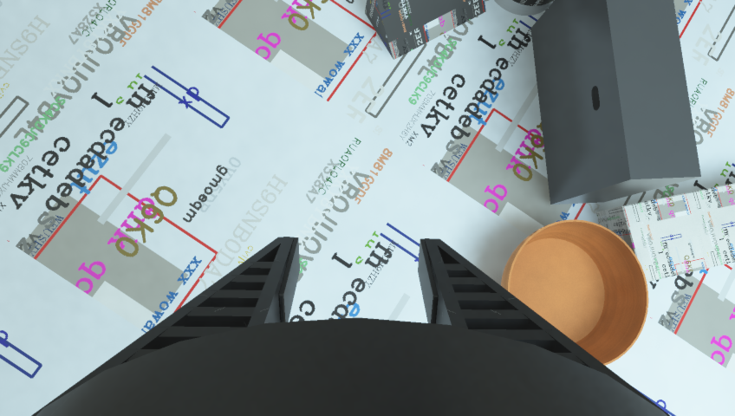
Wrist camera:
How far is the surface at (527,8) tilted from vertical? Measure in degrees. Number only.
1

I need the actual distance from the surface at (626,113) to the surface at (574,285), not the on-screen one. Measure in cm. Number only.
14.3

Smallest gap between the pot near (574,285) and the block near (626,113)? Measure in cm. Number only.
1.8

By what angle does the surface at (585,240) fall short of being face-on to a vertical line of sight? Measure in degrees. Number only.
72

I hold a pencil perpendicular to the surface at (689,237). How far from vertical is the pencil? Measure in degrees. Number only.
0

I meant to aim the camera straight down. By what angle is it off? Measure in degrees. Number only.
10

